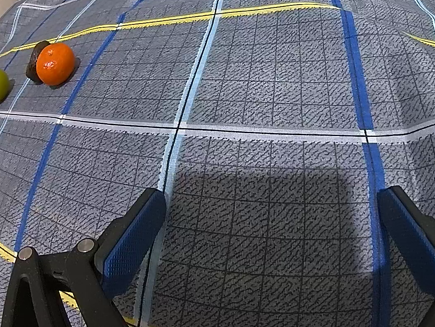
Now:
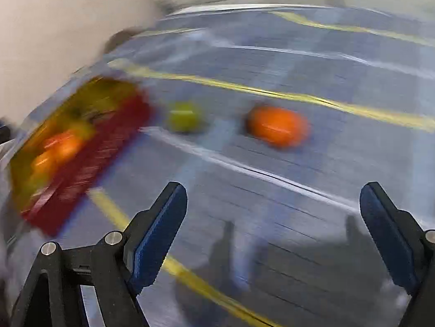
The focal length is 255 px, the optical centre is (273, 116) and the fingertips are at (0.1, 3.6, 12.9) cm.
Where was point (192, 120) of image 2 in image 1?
[2, 87]
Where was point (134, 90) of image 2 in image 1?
out of view
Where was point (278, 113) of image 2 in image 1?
[49, 48]
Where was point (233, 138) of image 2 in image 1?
[27, 90]
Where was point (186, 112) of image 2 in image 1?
out of view
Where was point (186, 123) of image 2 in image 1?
out of view
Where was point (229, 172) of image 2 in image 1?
[18, 124]
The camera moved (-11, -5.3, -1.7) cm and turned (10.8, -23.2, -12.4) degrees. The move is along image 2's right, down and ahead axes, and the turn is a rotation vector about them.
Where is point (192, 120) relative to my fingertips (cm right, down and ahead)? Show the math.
In image 1: (2, 87)
Lens distortion: too large to triangulate
Depth ≈ 27.5 cm
Right of the camera ≈ -9.1 cm
Down from the camera ≈ 0.5 cm
From the fingertips = (right, down, depth) - fingertips = (-9.1, 0.5, 27.5) - (0.1, 3.6, 12.9) = (-9.2, -3.1, 14.6) cm
Between the fingers? no
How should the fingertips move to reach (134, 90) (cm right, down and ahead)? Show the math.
In image 1: out of view, so can't triangulate
Depth ≈ 29.2 cm
Right of the camera ≈ -17.8 cm
Down from the camera ≈ -3.3 cm
From the fingertips = (right, down, depth) - fingertips = (-17.8, -3.3, 29.2) - (0.1, 3.6, 12.9) = (-17.9, -6.9, 16.3) cm
Between the fingers? no
